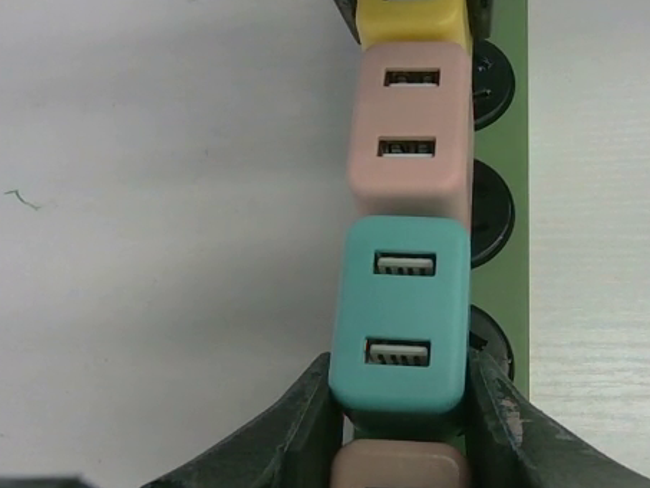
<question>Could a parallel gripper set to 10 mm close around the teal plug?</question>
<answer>nope</answer>
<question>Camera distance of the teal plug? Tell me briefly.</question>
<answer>Looking through the camera, the teal plug is about 114 mm away.</answer>
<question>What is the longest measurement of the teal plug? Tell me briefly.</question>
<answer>Along its longest axis, the teal plug measures 42 mm.</answer>
